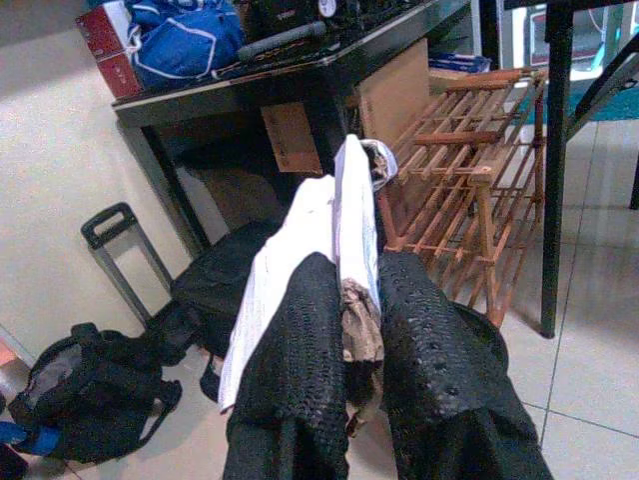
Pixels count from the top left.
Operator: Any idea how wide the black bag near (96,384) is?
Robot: About 13.7 in across.
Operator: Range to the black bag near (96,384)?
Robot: That's 34.7 in.
